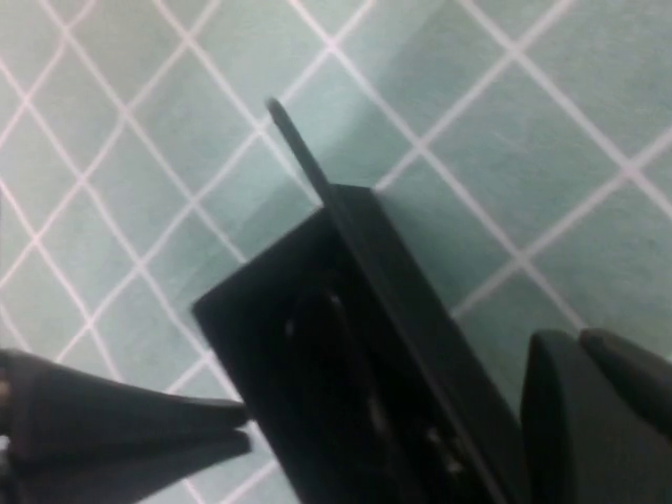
Between the spot at pixel 249,206 and the spot at pixel 508,219, which is nearer the lens?
Answer:
spot at pixel 508,219
How far back from the lens is the spot at pixel 432,422, in centimeters? No need to be exact.
Answer:
19
More than 17cm between the camera and the spot at pixel 227,63? Write 1 for yes and 0 for no.
Answer:
1
What's the distance to the spot at pixel 33,205 from the camera position, in centimeters? No need to be exact.
Answer:
29
What depth does the camera see the spot at pixel 366,440 at, in centimeters? No need to be exact.
Answer:
19
